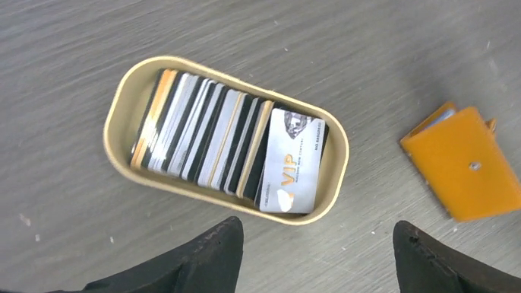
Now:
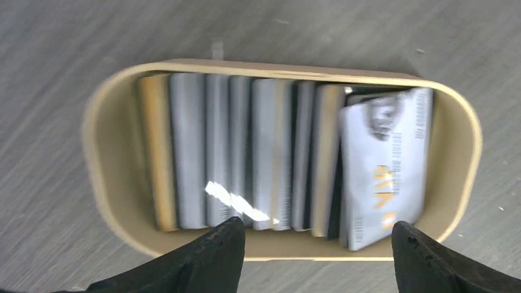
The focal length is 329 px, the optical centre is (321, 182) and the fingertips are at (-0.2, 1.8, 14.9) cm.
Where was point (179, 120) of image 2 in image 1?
[175, 100]
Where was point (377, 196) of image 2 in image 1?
[283, 176]
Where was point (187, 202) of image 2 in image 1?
[159, 151]
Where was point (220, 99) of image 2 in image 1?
[204, 94]
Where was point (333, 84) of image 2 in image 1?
[271, 100]
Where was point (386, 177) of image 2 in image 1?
[290, 164]
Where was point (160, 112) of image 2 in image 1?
[166, 92]
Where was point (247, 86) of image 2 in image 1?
[223, 91]
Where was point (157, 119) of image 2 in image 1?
[163, 95]
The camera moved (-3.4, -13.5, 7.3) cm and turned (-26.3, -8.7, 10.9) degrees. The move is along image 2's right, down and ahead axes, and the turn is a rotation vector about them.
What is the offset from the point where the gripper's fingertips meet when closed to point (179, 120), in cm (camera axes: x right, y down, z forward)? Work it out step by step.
In image 1: (175, 100)
Lens distortion: small
Corrected for the turn = (175, 100) rotated by (26.3, 8.7, -10.9) degrees = (175, -49)
Parallax in y = -49 - 120 = -169 px
Pixels from centre = -49 - 182 = -231 px
Depth = (focal length * move down - pixels from centre * move ahead) / parallax = (329 * (-13.5) - (-231) * 7.3) / (-169) = (-4441.5 - (-1686.3)) / (-169) = -2755.2 / (-169) = 16.3 cm
Right of the camera = (x - centre x) * depth / focal length = (179 - 321) * 16.3 / 329 = -7.0 cm
Down from the camera = (y - centre y) * depth / focal length = (120 - 182) * 16.3 / 329 = -3.1 cm
From the fingertips = (right, down, depth) - fingertips = (-7.0, -3.1, 16.3) - (-0.2, 1.8, 14.9) = (-6.8, -4.9, 1.4) cm
Between the fingers? no
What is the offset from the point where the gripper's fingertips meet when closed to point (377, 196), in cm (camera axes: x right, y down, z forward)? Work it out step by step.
In image 1: (283, 176)
Lens distortion: small
Corrected for the turn = (283, 176) rotated by (26.3, 8.7, -10.9) degrees = (316, 17)
Parallax in y = 17 - 196 = -179 px
Pixels from centre = 17 - 182 = -165 px
Depth = (focal length * move down - pixels from centre * move ahead) / parallax = (329 * (-13.5) - (-165) * 7.3) / (-179) = (-4441.5 - (-1204.5)) / (-179) = -3237 / (-179) = 18.1 cm
Right of the camera = (x - centre x) * depth / focal length = (377 - 321) * 18.1 / 329 = 3.1 cm
Down from the camera = (y - centre y) * depth / focal length = (196 - 182) * 18.1 / 329 = 0.8 cm
From the fingertips = (right, down, depth) - fingertips = (3.1, 0.8, 18.1) - (-0.2, 1.8, 14.9) = (3.3, -1.0, 3.2) cm
Between the fingers? no
